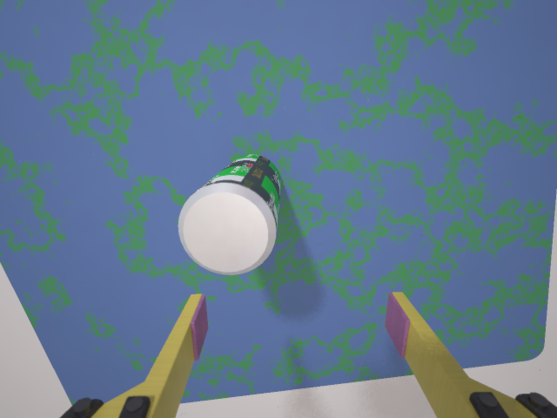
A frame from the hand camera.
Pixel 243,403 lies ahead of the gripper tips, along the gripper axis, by 6 in.
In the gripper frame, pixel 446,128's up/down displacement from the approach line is 3 in up.
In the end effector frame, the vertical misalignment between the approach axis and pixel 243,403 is 10 in down.
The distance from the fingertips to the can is 2 in.
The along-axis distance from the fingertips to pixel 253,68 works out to 6 in.
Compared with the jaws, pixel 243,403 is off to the left.
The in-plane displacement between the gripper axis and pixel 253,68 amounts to 1 in left and 5 in up.
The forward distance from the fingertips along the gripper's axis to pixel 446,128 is 6 in.
